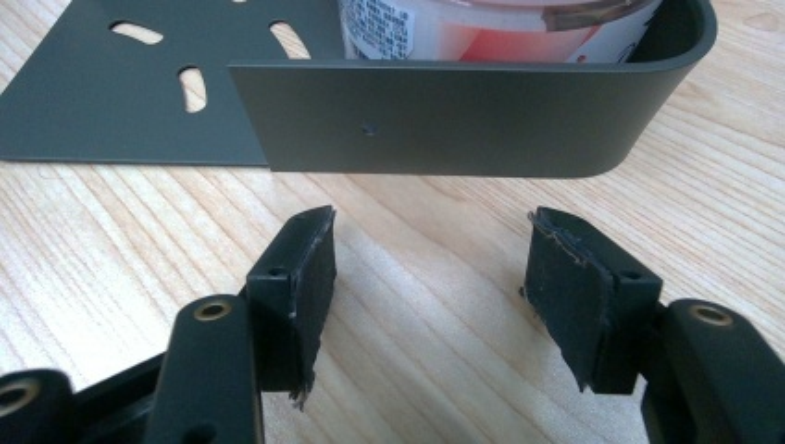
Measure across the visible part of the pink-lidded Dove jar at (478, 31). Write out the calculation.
True size ≈ 7.8 cm
Edges: (343, 31), (645, 31)
Apparent size = 645 - 343 = 302 px
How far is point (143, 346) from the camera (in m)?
0.101
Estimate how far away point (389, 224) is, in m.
0.118
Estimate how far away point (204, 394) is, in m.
0.048
